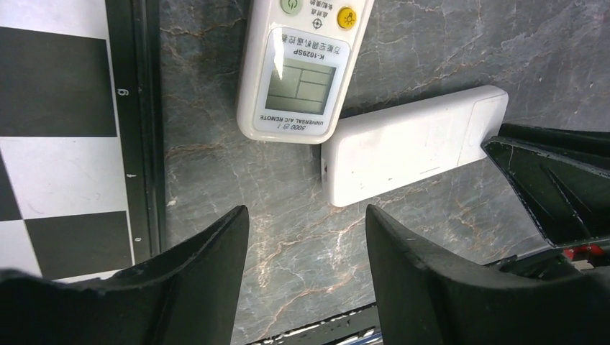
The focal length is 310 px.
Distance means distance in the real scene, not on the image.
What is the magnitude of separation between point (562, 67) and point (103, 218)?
315mm

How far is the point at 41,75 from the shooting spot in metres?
0.100

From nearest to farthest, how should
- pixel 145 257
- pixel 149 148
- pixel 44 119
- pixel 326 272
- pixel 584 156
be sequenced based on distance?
pixel 44 119 → pixel 149 148 → pixel 145 257 → pixel 584 156 → pixel 326 272

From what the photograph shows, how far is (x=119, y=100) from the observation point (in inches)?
4.44

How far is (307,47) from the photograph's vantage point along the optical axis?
0.127 metres

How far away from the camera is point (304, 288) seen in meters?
0.254

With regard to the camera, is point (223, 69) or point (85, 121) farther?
point (223, 69)

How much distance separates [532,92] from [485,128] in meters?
0.065

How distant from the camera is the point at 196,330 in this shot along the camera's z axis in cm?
7.9

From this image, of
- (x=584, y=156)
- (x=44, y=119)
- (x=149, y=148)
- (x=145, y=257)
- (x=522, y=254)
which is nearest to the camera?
(x=44, y=119)

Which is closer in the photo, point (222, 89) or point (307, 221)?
point (222, 89)

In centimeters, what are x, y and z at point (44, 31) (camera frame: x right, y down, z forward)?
(-8.2, -4.4, 9.5)

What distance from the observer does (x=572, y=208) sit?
0.189 m

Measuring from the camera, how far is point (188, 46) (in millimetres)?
131

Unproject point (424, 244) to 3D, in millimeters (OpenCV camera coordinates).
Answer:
(35, 22, 96)

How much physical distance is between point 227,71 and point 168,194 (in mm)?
71

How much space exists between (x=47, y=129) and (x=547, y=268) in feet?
1.775

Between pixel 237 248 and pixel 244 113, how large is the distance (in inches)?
2.21

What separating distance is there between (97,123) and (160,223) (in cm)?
6.0

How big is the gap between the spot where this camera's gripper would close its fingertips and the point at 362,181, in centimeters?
5.1

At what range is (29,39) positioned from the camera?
3.72 inches

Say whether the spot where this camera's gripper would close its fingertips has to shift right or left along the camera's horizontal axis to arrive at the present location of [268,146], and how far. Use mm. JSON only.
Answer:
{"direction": "left", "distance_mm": 21}

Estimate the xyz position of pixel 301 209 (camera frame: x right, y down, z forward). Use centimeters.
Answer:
(-0.5, 2.4, 20.6)

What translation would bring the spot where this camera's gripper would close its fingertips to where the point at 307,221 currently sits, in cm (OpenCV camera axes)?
(0.0, 1.4, 6.4)

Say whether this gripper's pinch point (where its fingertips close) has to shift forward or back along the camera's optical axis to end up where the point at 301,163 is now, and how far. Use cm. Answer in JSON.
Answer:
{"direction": "forward", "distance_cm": 3.7}

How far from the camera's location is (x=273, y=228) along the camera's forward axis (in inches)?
8.07

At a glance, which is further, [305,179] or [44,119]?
[305,179]
